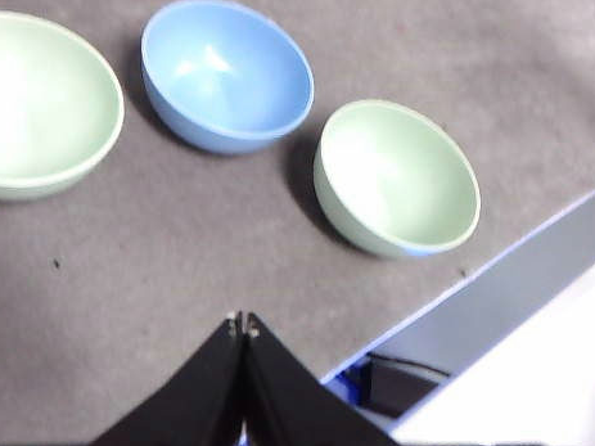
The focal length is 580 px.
- What direction, left or right, puts the gripper in line with the spot near 541,369?
- right
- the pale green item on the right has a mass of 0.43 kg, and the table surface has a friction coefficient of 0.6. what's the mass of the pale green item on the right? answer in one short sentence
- its mass is 0.43 kg.
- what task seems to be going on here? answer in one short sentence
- a gripper seems to be getting ready to pick up or move some bowls on a table.
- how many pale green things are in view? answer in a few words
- two of them
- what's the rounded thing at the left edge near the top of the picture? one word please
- bowl
